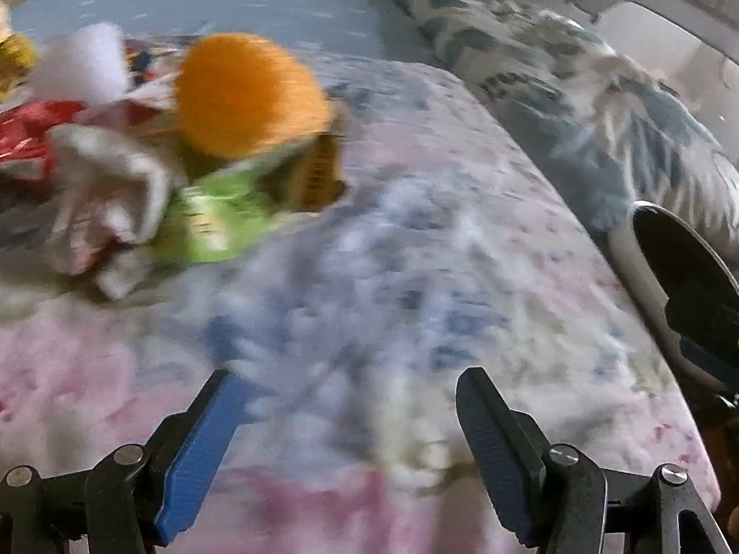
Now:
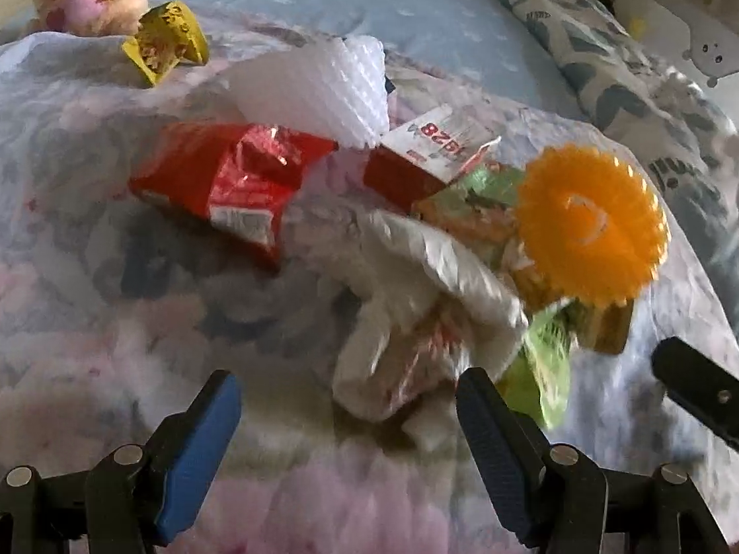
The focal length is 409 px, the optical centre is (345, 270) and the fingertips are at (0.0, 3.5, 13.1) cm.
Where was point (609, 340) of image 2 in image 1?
[311, 200]
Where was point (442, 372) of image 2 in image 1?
[102, 224]
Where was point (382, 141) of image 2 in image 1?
[130, 96]
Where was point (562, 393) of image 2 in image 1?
[240, 242]
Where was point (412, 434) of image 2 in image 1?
[101, 283]
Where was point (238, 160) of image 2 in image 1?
[18, 130]
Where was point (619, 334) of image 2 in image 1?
[323, 193]
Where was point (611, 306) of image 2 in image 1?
[311, 170]
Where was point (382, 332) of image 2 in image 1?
[65, 206]
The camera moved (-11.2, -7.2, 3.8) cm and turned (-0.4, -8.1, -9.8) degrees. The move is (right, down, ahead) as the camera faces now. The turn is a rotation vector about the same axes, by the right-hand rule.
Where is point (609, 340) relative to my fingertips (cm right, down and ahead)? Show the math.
Same point in image 1: (311, 200)
Lens distortion: too large to triangulate
Depth ≈ 17.1 cm
Right of the camera ≈ 13.2 cm
Down from the camera ≈ 3.5 cm
Offset = (right, down, depth) − fingertips = (13.2, 3.5, 17.1) − (0.0, 3.5, 13.1) = (13.2, 0.0, 4.0) cm
Between the fingers? no
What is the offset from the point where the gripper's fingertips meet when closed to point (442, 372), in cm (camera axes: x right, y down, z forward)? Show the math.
Same point in image 1: (102, 224)
Lens distortion: too large to triangulate
Depth ≈ 13.2 cm
Right of the camera ≈ 3.3 cm
Down from the camera ≈ 3.4 cm
Offset = (right, down, depth) − fingertips = (3.3, 3.4, 13.2) − (0.0, 3.5, 13.1) = (3.3, -0.1, 0.1) cm
Between the fingers? maybe
